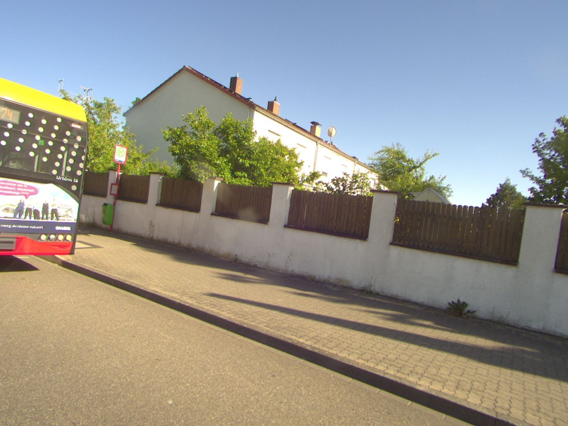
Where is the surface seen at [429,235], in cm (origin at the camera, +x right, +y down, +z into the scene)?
(284, 42, 679)

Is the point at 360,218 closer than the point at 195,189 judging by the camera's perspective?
Yes

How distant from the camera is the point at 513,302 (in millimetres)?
5852

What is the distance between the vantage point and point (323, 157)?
72.4 feet

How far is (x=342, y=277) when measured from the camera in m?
7.66

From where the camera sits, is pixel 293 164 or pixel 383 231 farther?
pixel 293 164

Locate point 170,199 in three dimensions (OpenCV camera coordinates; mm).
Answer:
(-3644, -412, 11345)

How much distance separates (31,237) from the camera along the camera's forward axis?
18.5ft

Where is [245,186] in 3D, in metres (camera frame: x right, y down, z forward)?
(-1.18, -0.79, 10.82)

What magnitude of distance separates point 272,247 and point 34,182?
5.00 m

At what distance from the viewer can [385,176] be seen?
16393 mm

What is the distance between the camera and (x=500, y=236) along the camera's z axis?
20.0 feet

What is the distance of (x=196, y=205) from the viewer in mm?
10629

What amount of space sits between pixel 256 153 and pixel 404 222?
548cm

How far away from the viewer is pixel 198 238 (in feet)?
33.9

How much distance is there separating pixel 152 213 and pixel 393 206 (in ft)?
26.3

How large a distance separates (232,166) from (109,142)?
6814 millimetres

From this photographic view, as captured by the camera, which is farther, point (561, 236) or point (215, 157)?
point (215, 157)

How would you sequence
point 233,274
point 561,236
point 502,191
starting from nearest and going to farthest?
point 561,236, point 233,274, point 502,191

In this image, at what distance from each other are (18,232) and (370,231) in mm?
6241

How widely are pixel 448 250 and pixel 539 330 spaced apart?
6.03 ft

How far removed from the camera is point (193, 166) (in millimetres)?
9889

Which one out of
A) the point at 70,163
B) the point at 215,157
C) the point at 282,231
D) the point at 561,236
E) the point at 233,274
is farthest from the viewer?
the point at 215,157
